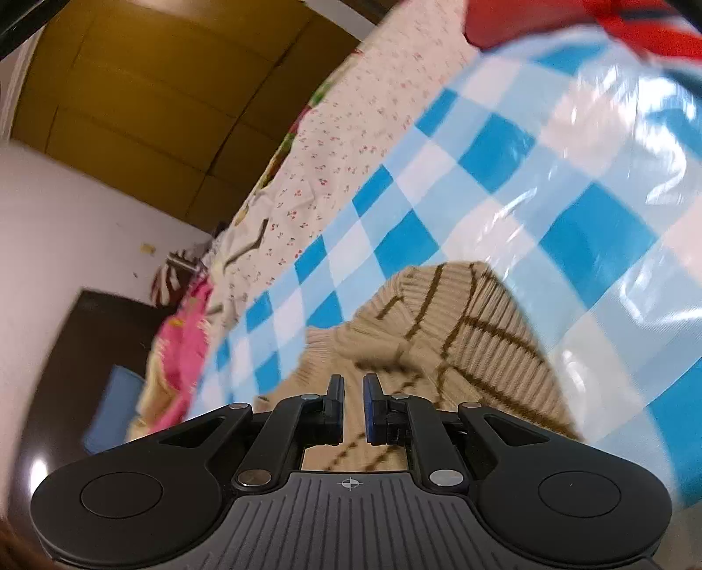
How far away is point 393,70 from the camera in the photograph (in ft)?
1.417

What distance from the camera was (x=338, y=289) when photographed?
315mm

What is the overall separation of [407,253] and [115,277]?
1.783 m

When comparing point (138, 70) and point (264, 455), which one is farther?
point (138, 70)

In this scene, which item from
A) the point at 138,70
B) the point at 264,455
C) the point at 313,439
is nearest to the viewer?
the point at 264,455

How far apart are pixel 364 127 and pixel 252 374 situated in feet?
1.295

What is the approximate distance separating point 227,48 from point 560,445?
2099mm

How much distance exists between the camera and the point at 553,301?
0.489 feet

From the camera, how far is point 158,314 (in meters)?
1.317

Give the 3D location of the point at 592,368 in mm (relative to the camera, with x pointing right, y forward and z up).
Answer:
(113, 121, -31)

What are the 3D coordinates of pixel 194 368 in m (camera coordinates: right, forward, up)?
(-0.379, 0.713, -0.162)

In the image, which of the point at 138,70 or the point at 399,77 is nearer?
the point at 399,77

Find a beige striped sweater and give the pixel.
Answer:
(461, 337)

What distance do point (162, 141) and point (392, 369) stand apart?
217.0 cm

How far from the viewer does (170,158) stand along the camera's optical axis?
1.744m

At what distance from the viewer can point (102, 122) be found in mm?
1425

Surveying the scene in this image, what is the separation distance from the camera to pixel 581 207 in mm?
141

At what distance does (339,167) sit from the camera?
19.69 inches
